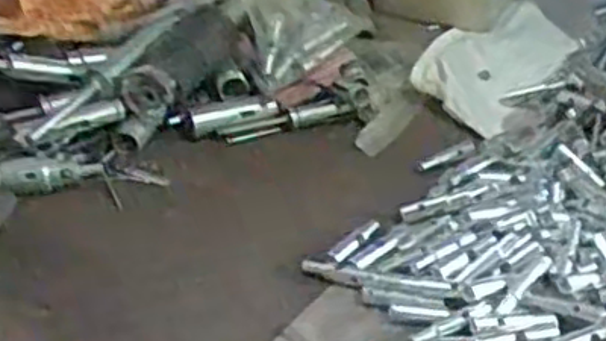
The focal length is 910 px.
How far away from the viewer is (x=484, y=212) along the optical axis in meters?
0.60

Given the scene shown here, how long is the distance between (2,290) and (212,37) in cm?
24.2

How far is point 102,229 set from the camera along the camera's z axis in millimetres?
619

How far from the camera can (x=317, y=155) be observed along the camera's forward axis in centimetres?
68.6

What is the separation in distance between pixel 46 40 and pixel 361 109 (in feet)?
0.77

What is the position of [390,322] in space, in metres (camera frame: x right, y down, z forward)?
(0.052, 0.091, 0.542)

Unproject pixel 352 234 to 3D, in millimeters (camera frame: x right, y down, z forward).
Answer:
(32, 41, 591)

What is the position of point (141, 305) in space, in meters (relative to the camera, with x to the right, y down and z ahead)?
(-0.097, 0.081, 0.562)

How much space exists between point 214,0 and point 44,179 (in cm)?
19.3

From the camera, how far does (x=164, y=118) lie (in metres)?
0.67

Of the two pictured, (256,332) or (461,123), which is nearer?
(256,332)

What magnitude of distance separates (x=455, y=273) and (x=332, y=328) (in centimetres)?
8.6

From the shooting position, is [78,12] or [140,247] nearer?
[140,247]

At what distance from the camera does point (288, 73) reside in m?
0.70

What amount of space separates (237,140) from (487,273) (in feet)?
0.76

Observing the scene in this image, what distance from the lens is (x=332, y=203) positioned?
0.64 metres

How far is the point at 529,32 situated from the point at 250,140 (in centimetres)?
29.4

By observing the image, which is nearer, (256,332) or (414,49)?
(256,332)

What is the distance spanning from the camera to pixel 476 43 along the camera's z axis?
0.80 meters

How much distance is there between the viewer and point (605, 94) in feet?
2.10

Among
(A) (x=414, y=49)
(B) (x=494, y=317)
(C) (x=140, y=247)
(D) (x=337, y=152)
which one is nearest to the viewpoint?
(B) (x=494, y=317)

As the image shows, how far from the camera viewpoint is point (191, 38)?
690 millimetres

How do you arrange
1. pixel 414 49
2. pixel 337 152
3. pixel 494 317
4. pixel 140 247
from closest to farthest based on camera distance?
pixel 494 317 < pixel 140 247 < pixel 337 152 < pixel 414 49
